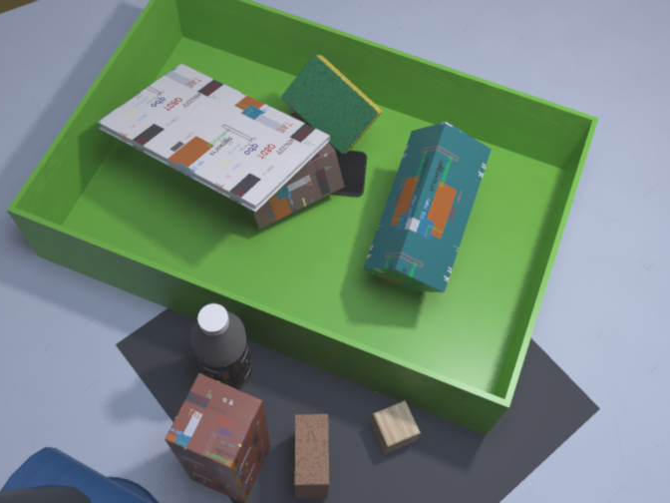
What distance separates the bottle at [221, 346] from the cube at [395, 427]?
~22.0 cm

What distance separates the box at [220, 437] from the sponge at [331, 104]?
~45.4 cm

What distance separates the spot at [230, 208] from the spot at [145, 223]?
~11.3 cm

